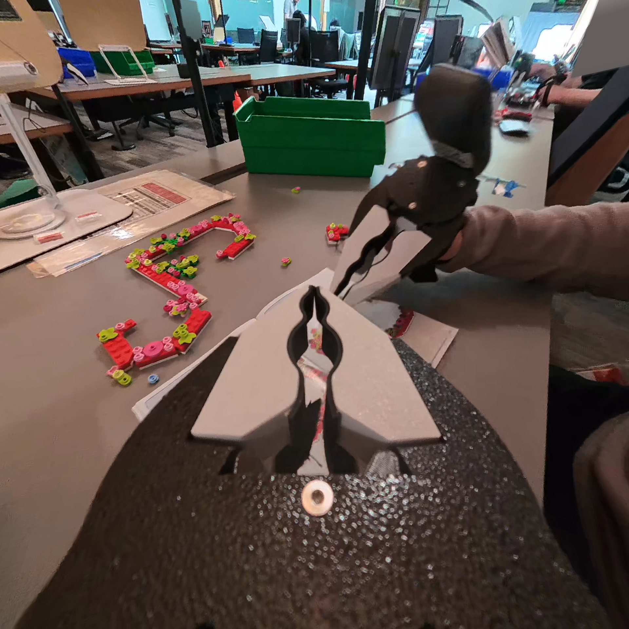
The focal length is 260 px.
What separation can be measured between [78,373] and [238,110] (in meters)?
0.530

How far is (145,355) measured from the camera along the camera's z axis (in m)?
0.231

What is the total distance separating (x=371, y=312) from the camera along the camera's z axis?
29.1cm

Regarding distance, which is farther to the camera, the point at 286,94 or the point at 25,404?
the point at 286,94

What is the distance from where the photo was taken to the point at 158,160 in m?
2.755

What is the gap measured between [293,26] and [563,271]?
242.45 inches

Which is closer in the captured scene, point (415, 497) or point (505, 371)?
point (415, 497)

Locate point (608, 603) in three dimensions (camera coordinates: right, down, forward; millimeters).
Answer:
(233, 229, 210)

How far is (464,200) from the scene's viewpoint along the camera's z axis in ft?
0.728

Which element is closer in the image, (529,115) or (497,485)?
(497,485)

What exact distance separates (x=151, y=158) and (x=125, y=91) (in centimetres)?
183.2

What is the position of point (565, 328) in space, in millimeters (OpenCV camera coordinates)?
(1258, 72, 1324)

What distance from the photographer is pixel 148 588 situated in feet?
0.130

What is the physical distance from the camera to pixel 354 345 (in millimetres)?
93

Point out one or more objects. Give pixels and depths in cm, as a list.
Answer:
- booklet (428,337): 27.0 cm
- blue stud (153,378): 22.5 cm
- small red sub-assembly (335,231): 38.8 cm
- green bin (306,142): 51.4 cm
- laminated sheet (153,200): 45.4 cm

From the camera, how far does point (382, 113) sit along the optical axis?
120.4 centimetres

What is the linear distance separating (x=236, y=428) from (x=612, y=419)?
424 millimetres

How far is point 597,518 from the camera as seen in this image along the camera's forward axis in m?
0.230
